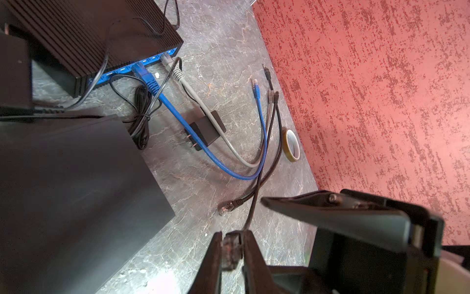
What's the left-right separation from the fingertips to the switch at (97, 33)? Answer in centimeters.
11.9 centimeters left
How much distance separates the camera from the switch at (97, 33)? Answer in centimeters.
around 14.7 centimeters
What's the image-vertical offset of the switch at (97, 33) from the gripper's line in the wrist camera? Answer in centimeters.
10.5 centimeters up
